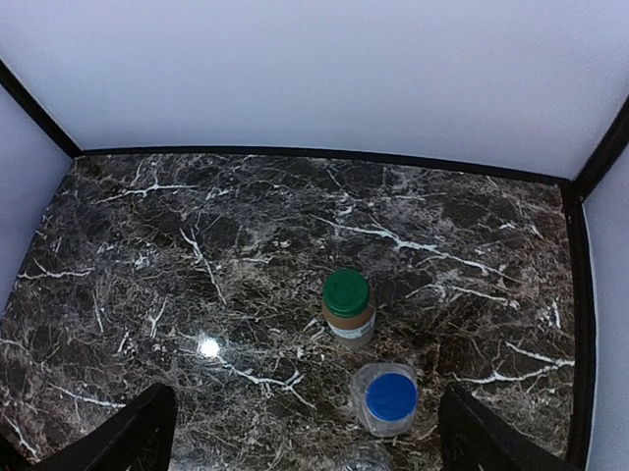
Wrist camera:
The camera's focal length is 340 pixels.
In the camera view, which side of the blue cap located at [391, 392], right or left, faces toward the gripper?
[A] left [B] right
A
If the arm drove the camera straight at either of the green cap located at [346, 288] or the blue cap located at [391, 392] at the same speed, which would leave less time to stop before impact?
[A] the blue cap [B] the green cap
A
